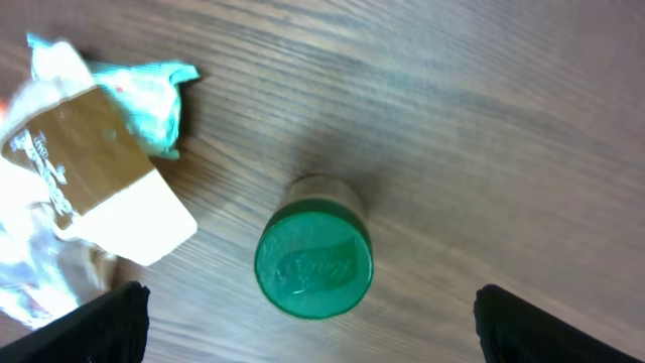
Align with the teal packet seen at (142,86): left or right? left
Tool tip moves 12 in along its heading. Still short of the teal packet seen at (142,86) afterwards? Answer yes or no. No
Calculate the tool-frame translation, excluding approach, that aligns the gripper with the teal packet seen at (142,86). 4.5 in left, 1.6 in up
